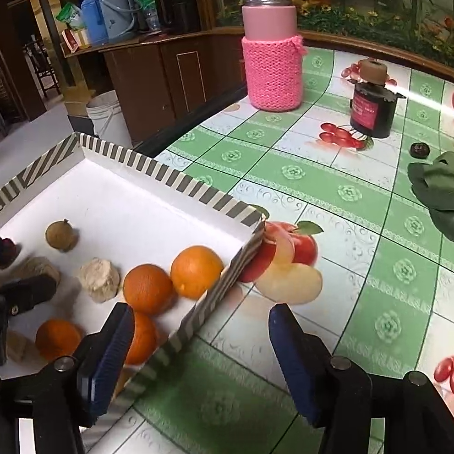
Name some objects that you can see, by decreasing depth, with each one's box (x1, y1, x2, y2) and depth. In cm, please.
white bucket: [86, 90, 132, 148], 158.4 cm
dark glass jar: [350, 60, 400, 138], 25.5 cm
small dark round fruit: [409, 142, 431, 159], 24.0 cm
small brown round fruit: [45, 220, 78, 252], 20.5 cm
beige round food piece: [78, 258, 120, 303], 17.7 cm
orange fruit: [170, 246, 224, 300], 16.0 cm
orange fruit: [122, 264, 175, 316], 15.9 cm
orange fruit: [35, 318, 82, 362], 14.7 cm
orange fruit: [125, 311, 157, 365], 14.3 cm

